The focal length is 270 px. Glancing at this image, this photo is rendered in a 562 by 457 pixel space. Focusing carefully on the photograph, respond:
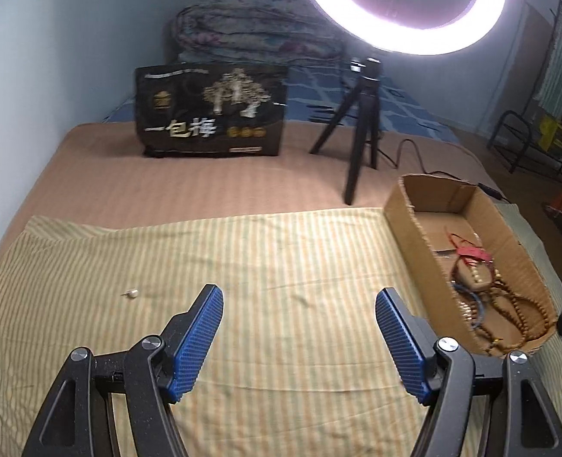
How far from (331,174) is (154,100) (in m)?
0.301

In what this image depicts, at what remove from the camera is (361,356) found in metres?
0.217

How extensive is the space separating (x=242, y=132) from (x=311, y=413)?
0.366 meters

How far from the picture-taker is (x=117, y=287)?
235 millimetres

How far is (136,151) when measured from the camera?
15.71 inches

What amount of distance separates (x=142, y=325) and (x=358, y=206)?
0.311m

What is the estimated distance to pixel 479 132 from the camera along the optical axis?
1641 mm

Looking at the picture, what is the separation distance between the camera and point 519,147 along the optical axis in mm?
1636

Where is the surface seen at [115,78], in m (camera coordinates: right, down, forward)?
(-0.460, -0.403, 0.538)

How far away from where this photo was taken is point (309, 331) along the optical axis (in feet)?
0.761

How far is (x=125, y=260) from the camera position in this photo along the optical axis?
0.258 meters

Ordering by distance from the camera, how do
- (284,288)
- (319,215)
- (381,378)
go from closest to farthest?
(381,378) < (284,288) < (319,215)

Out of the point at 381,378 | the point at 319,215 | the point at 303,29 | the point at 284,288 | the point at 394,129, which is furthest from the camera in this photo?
the point at 303,29

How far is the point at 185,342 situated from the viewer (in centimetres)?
7.7

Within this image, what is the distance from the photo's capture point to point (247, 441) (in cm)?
16.0

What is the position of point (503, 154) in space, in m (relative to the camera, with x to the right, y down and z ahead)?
(1.652, -0.549, 1.417)

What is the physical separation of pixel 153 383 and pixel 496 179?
70.08 inches

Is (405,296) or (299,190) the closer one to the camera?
(405,296)

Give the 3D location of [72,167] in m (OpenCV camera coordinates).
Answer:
(-0.370, -0.103, 0.353)

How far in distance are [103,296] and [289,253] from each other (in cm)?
21.0

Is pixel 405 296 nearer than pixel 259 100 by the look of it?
Yes

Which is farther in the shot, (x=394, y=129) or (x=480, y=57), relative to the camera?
(x=480, y=57)

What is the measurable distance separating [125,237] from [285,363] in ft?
0.732
